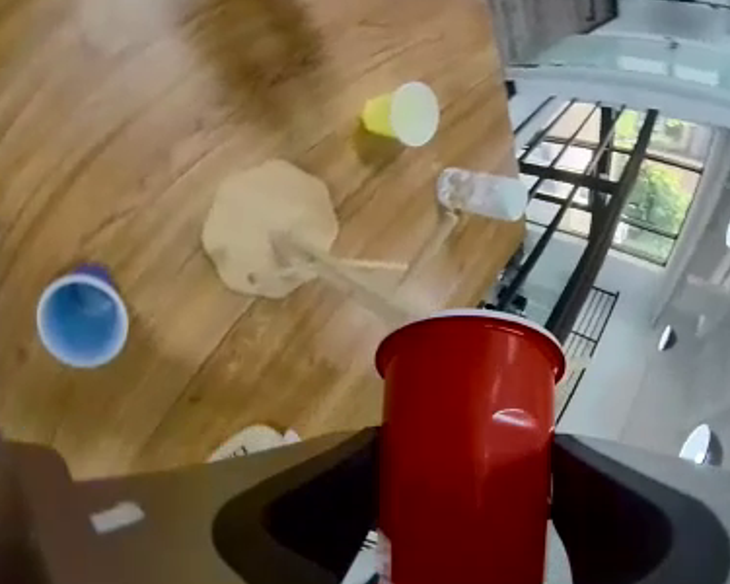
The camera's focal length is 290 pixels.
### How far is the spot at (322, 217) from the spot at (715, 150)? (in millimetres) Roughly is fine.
5317

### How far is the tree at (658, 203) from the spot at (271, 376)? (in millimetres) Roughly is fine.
6451

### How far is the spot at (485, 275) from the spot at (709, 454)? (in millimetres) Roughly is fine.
2258

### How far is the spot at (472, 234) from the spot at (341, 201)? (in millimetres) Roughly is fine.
334

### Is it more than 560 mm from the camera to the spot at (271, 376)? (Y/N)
N.

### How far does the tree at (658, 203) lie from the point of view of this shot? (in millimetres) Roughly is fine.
3485

